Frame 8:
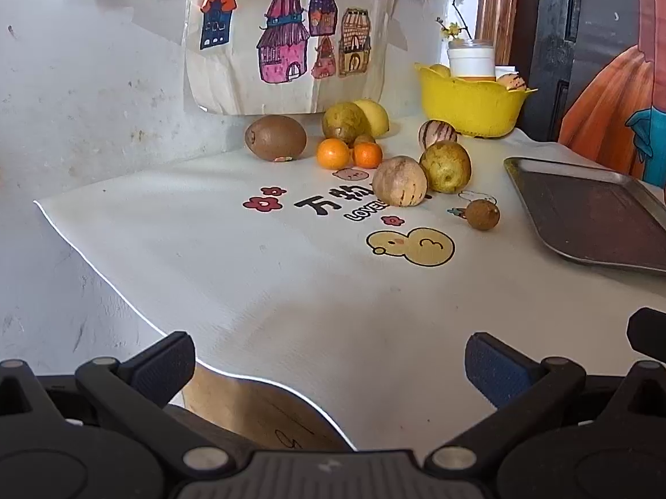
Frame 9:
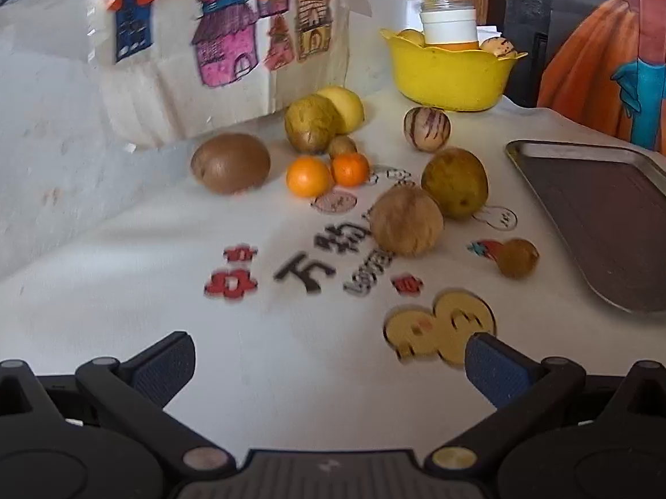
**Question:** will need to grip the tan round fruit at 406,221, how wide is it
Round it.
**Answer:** ~0.05 meters

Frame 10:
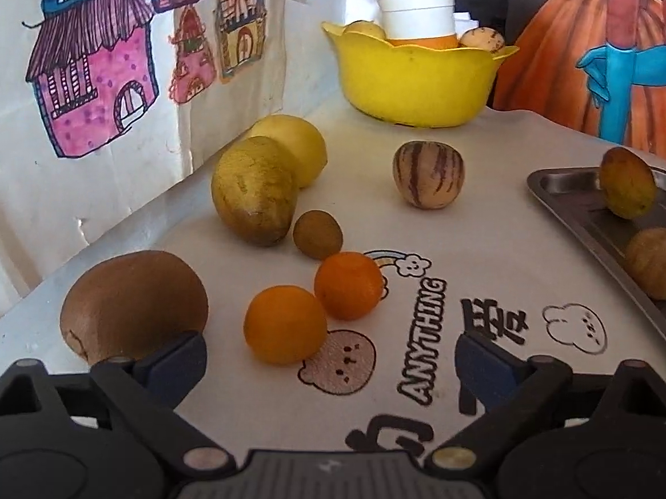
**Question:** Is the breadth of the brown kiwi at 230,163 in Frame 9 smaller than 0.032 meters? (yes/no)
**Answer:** no

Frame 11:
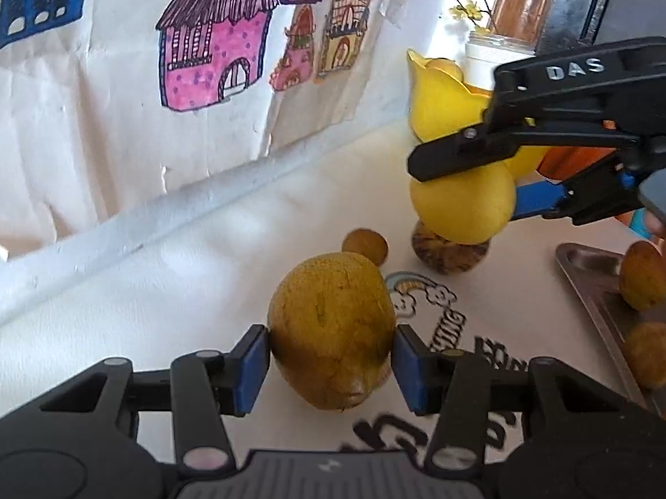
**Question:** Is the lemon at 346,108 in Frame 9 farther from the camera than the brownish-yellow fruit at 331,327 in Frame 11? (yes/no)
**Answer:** yes

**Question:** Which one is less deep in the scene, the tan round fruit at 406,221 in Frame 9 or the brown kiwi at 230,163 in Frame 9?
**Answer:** the tan round fruit

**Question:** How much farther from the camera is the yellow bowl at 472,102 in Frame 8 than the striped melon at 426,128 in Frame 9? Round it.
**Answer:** 0.19 meters

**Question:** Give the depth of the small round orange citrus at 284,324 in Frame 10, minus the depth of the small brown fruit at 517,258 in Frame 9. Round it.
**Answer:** -0.09 meters

